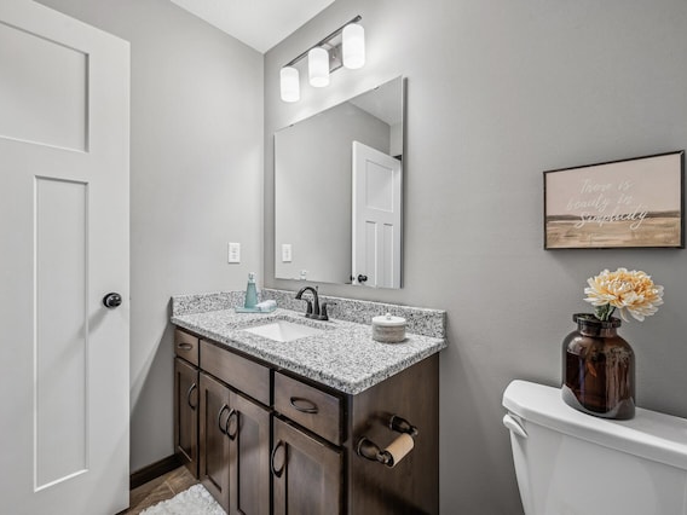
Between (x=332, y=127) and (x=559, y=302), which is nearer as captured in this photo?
(x=559, y=302)

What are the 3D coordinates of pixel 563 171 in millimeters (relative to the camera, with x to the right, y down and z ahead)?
(700, -276, 1031)

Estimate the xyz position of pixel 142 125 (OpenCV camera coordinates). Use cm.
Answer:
(-102, -67, 165)

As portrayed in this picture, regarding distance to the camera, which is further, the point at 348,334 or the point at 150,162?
the point at 150,162

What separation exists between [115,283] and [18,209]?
428 millimetres

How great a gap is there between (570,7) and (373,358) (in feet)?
4.22

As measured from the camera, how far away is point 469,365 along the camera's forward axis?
124 cm

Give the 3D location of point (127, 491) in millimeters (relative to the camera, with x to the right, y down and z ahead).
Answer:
(-984, 1068, 1485)

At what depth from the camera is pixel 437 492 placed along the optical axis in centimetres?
130

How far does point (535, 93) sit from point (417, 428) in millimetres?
1243

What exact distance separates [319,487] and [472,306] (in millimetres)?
800

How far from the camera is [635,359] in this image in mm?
915

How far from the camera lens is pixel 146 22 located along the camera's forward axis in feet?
5.45

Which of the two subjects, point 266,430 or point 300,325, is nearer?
point 266,430

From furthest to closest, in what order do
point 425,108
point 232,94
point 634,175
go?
point 232,94, point 425,108, point 634,175

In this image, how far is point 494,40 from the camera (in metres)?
1.19

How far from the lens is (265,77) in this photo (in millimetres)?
2170

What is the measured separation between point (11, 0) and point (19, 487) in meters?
1.82

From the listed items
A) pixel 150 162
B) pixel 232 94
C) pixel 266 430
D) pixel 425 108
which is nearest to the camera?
pixel 266 430

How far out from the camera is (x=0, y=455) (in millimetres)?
1194

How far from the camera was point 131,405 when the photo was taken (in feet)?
5.37

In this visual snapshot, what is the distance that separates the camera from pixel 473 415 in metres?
1.23

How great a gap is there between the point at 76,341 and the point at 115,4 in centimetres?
158
